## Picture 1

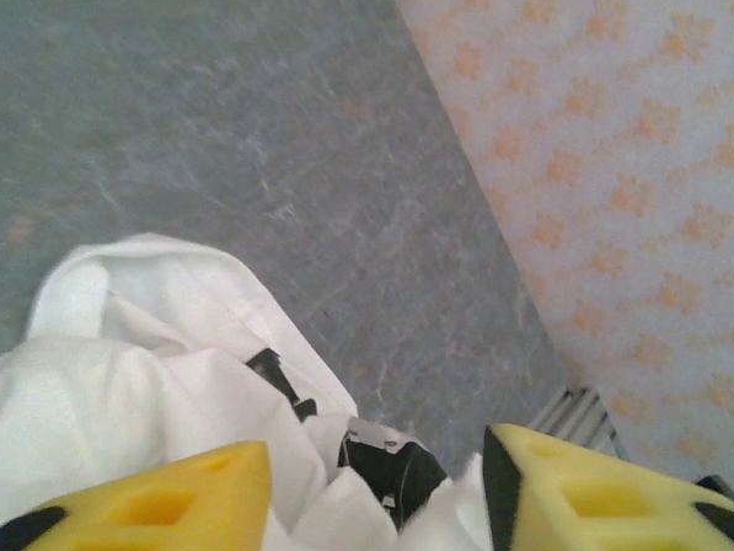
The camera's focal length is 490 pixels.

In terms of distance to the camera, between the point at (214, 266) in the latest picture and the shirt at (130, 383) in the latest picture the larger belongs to the point at (214, 266) in the latest picture.
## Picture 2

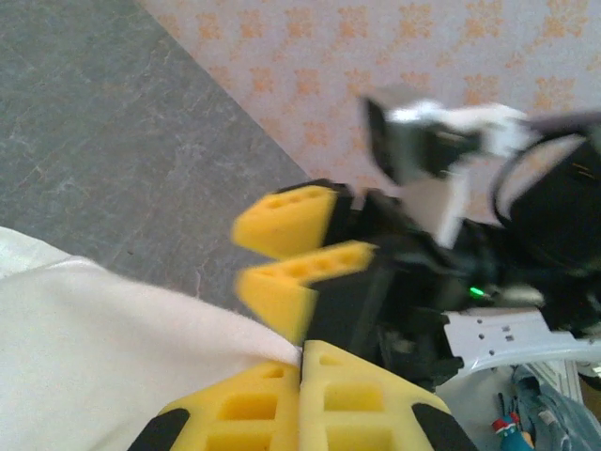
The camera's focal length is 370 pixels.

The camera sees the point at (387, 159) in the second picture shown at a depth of 182 mm.
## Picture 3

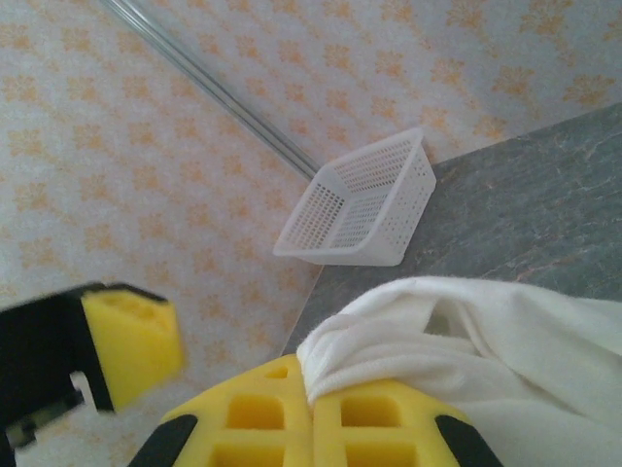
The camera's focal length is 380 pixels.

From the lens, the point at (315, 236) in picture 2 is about 229 mm away.
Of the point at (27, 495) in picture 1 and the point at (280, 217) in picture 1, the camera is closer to the point at (27, 495) in picture 1.
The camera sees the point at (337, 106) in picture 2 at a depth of 651 mm.
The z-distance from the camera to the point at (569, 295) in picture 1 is 714 mm.
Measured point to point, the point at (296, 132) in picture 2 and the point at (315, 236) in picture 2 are 517 mm apart.
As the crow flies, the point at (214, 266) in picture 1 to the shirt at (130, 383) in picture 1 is 127 mm.
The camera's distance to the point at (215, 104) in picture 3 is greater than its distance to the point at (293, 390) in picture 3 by 769 mm.
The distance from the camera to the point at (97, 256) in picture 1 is 311 mm.
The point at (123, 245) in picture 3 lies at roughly 704 mm from the camera.
